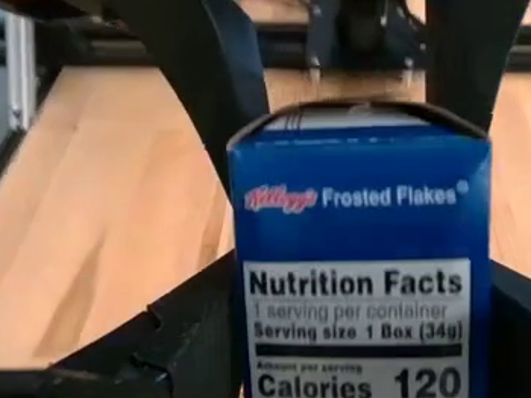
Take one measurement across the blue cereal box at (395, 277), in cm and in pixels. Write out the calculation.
True span ≈ 4.1 cm
Endpoints: (238, 279), (489, 277)
Apparent span = sqrt((489 - 238)^2 + (279 - 277)^2) = 251 px
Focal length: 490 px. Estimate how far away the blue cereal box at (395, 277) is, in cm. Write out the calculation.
Distance from the camera = focal length * true span / apparent span = 490 * 4.1 / 251 = 8.0 cm
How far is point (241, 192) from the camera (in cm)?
8.0
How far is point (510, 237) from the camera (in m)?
0.434
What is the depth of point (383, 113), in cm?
9.3
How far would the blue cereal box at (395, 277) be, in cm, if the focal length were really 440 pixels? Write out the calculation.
Distance from the camera = focal length * true span / apparent span = 440 * 4.1 / 251 = 7.2 cm
